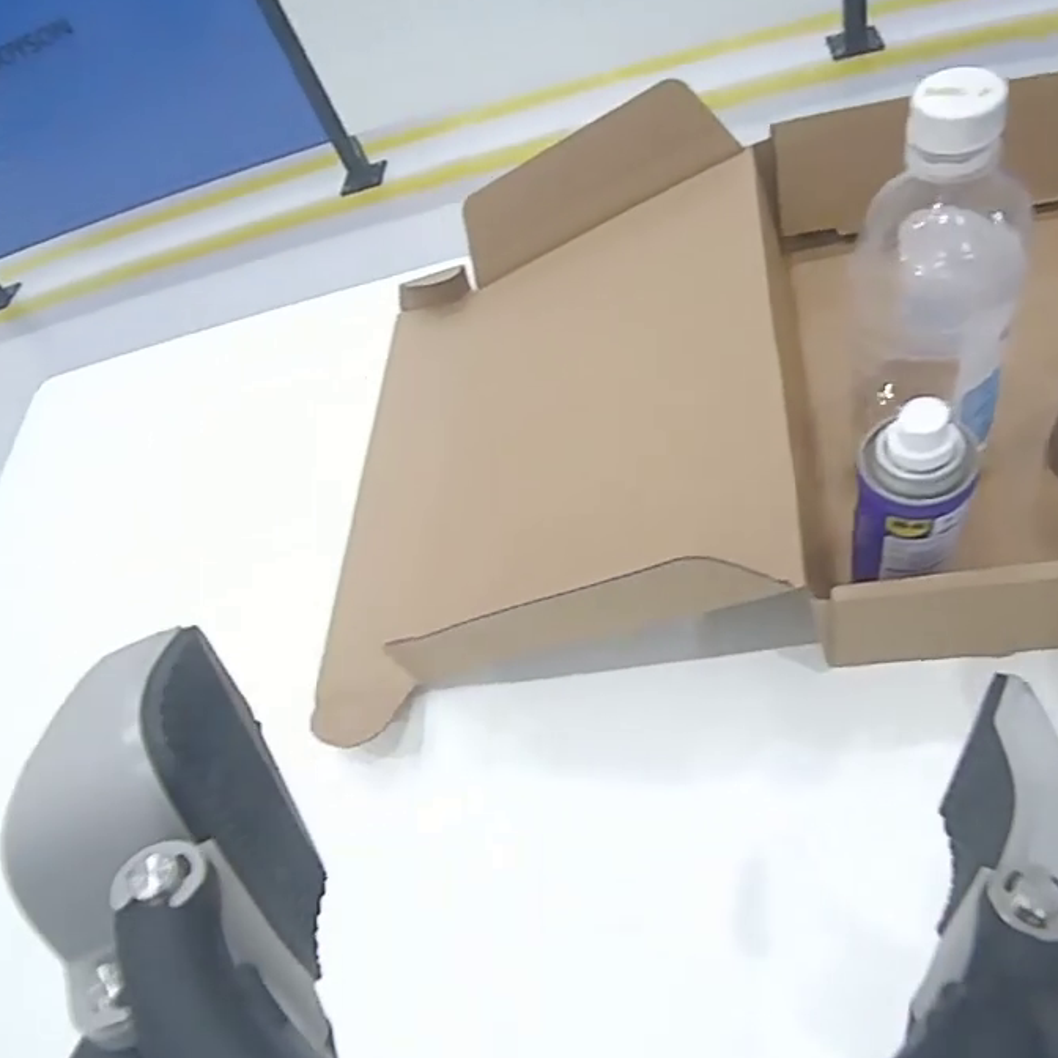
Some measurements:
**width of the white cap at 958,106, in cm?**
~3.0 cm

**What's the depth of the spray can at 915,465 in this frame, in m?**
~0.273 m

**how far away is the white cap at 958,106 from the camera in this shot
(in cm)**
~23.2 cm

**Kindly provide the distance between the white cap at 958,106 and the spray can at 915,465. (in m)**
~0.114 m

